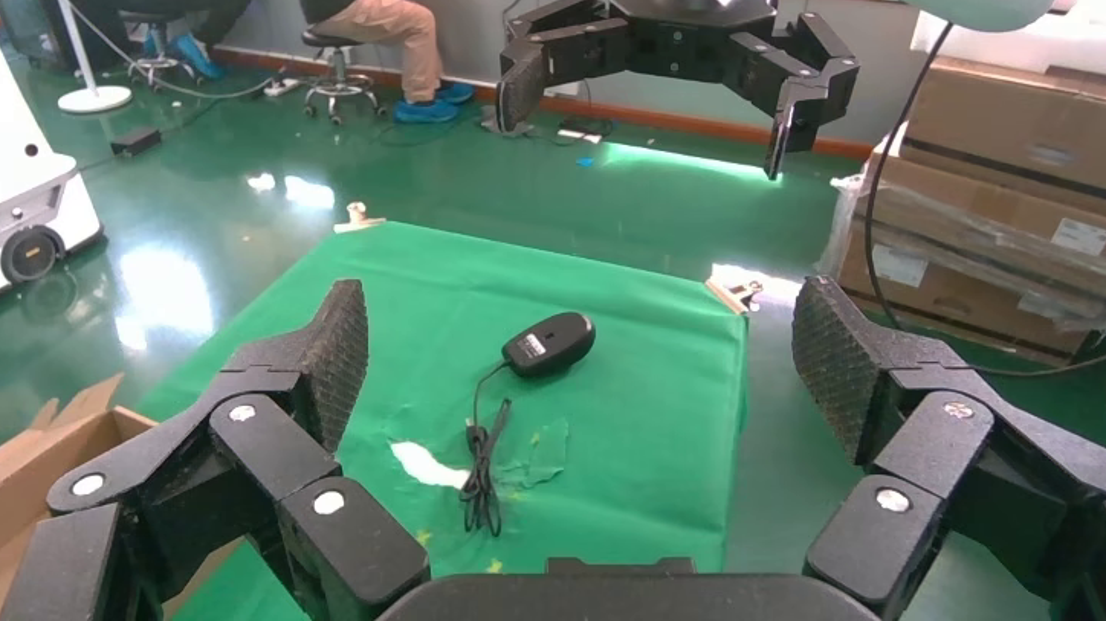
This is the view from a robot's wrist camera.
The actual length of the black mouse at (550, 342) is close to 11.0 centimeters.
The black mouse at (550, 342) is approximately 6.2 centimeters in width.
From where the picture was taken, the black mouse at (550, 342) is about 73.7 centimeters away.
